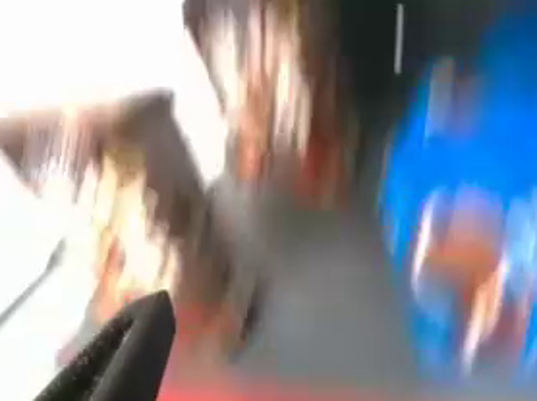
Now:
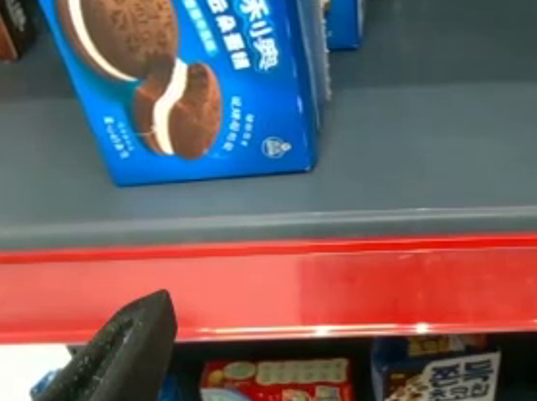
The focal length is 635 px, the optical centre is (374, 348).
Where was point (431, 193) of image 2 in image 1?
out of view
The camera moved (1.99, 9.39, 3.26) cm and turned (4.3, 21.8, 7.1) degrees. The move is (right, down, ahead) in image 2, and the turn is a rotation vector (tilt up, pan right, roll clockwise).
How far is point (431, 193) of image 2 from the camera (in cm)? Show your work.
Same point in image 1: out of view, so can't triangulate
Depth ≈ 26.5 cm
